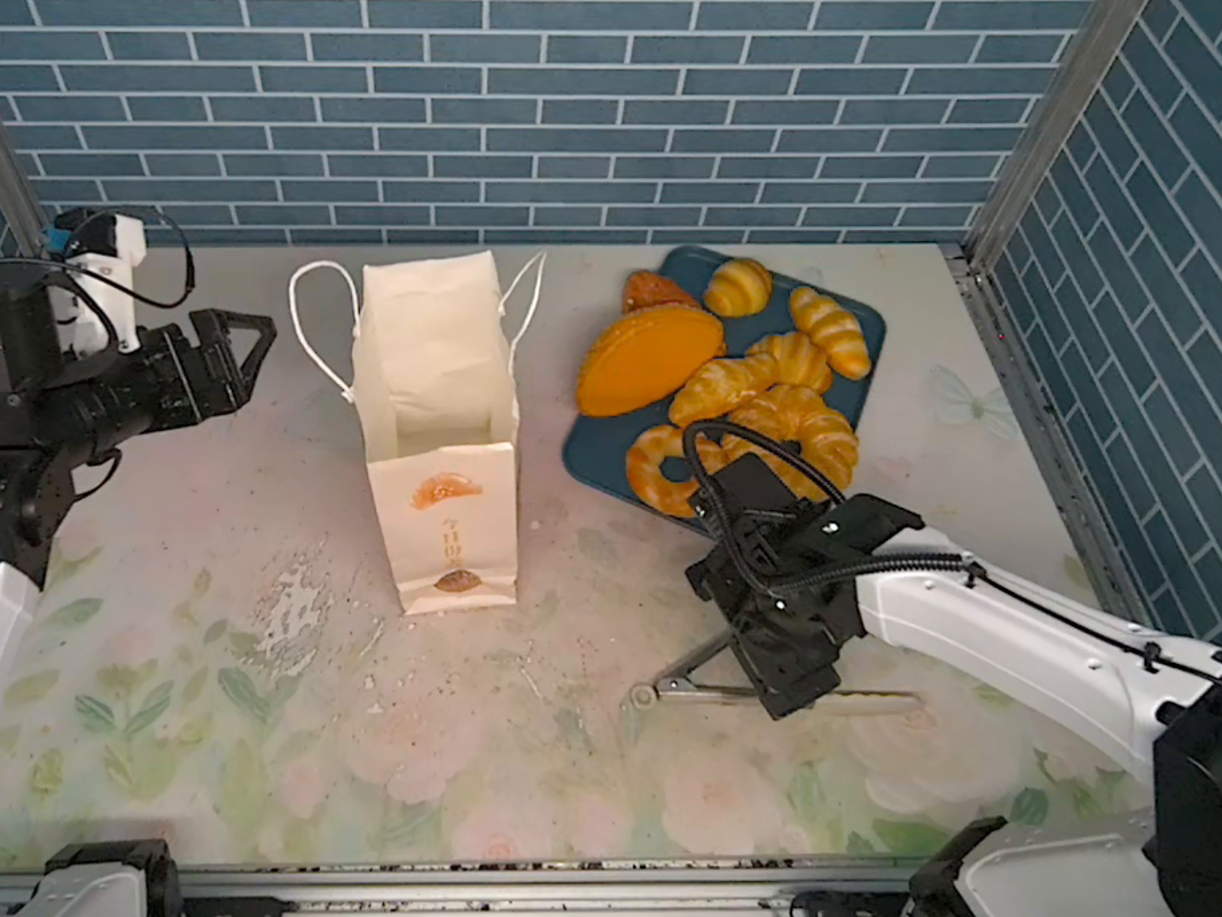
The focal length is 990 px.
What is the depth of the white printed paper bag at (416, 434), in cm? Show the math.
Actual size ≈ 34.0 cm
Endpoints: (416, 252), (416, 616)
Size in the image = 616 − 252 = 364 px
Distance = focal length × actual size / size in the image = 990 × 34.0 / 364 = 92.5 cm
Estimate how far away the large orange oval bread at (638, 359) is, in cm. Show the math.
Actual size ≈ 17.0 cm
Endpoints: (579, 409), (696, 309)
Size in the image = √((696 − 579)² + (409 − 309)²) = 154 px
Distance = focal length × actual size / size in the image = 990 × 17.0 / 154 = 109.3 cm
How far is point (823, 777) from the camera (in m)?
0.84
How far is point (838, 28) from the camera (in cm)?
104.9
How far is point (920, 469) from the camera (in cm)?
105.0
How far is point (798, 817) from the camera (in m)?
0.82
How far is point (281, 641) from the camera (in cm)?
91.8
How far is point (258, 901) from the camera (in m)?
0.77
